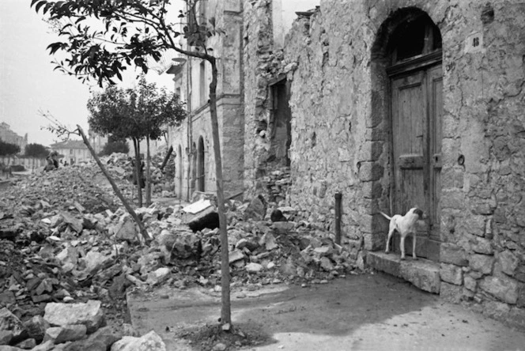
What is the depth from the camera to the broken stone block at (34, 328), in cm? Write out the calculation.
Opposite edges: (29, 319), (42, 340)
Physical size across the line of sight ≈ 20.9 cm
Apparent size = sqrt((42 - 29)^2 + (340 - 319)^2) = 25 px
Focal length ≈ 450 px
Distance = focal length * physical size / apparent size = 450 * 20.9 / 25 = 376.2 cm
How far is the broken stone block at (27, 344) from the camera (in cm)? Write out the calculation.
Opposite edges: (16, 346), (34, 339)
Physical size across the line of sight ≈ 15.2 cm
Apparent size = sqrt((34 - 16)^2 + (346 - 339)^2) = 19 px
Distance = focal length * physical size / apparent size = 450 * 15.2 / 19 = 360.0 cm
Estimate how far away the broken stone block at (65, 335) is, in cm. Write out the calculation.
Opposite edges: (44, 336), (86, 331)
Physical size across the line of sight ≈ 31.3 cm
Apparent size = sqrt((86 - 44)^2 + (336 - 331)^2) = 42 px
Distance = focal length * physical size / apparent size = 450 * 31.3 / 42 = 335.4 cm
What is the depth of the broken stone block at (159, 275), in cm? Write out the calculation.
Opposite edges: (145, 281), (170, 269)
Physical size across the line of sight ≈ 35.1 cm
Apparent size = sqrt((170 - 145)^2 + (281 - 269)^2) = 28 px
Distance = focal length * physical size / apparent size = 450 * 35.1 / 28 = 564.1 cm
